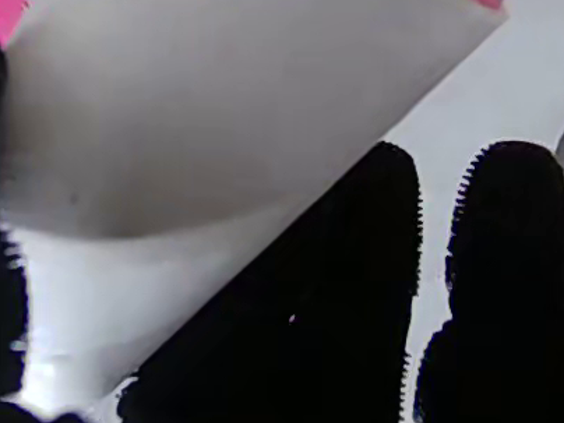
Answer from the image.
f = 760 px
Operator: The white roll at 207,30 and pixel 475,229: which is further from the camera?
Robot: Pixel 475,229
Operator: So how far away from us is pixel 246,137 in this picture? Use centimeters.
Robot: 9.4 cm
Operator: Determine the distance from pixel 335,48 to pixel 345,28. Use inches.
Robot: 0.1 in
